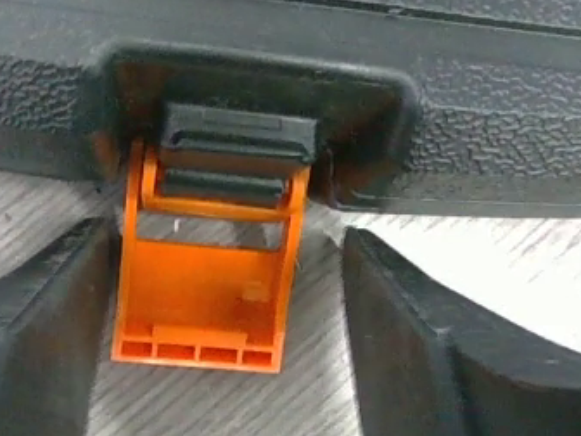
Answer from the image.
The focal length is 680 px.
Prompt: Which is farther out, the spot at pixel [272, 208] or the spot at pixel [38, 336]? Answer in JSON.
Response: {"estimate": "spot at pixel [272, 208]"}

Prompt: I want to know how far the spot at pixel [312, 334] is from the camera. Use inches. Answer in JSON.
Response: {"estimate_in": 6.2}

Prompt: How far from the camera would you say the spot at pixel [474, 120] is, in inches? Answer in JSON.
Response: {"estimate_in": 3.9}

Prompt: What is the distance between the camera and the spot at pixel [196, 376], in inches? Answer in JSON.
Response: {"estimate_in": 6.0}

Prompt: Calculate the distance from the spot at pixel [196, 376] to the spot at pixel [38, 336]. Use inches. Answer in JSON.
Response: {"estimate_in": 2.4}

Prompt: Kindly provide the distance between the spot at pixel [474, 120] and the spot at pixel [234, 331]. Use inches. Answer in JSON.
Response: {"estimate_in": 2.6}

Prompt: Less than 13 inches from the camera: is that where the spot at pixel [343, 320] is? Answer in JSON.
Response: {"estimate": true}

Prompt: Depth to the spot at pixel [234, 331], please. Use inches. Answer in JSON.
Response: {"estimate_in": 5.4}

